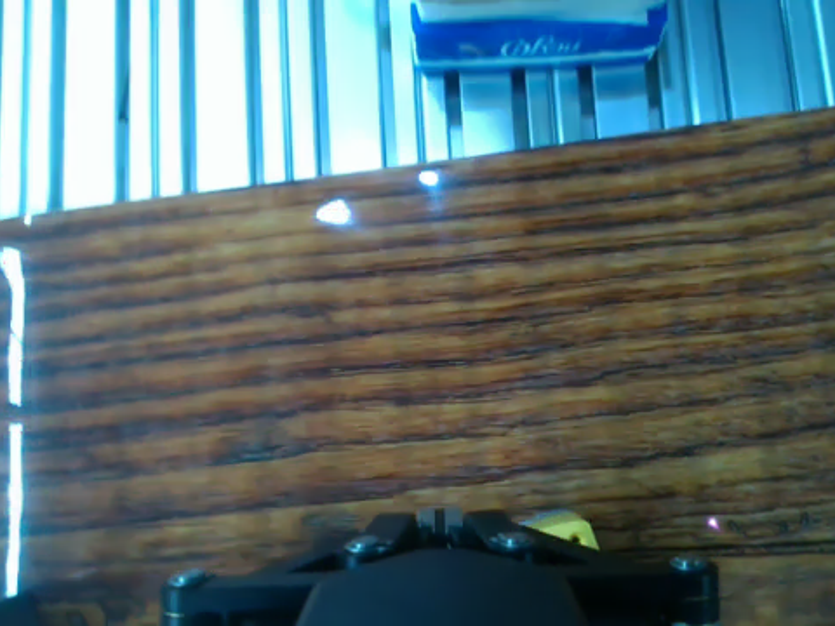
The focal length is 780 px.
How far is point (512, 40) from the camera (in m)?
0.44
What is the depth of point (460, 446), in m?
0.43
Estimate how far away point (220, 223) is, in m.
0.46
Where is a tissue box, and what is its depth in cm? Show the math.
Position in the image: (474, 35)
Opposite edges: (414, 34), (661, 34)
Size in pixels = 661 - 414 = 247 px
Actual size ~ 13.8 cm
Distance from the camera = focal length * actual size / size in pixels = 780 * 13.8 / 247 = 43.6 cm
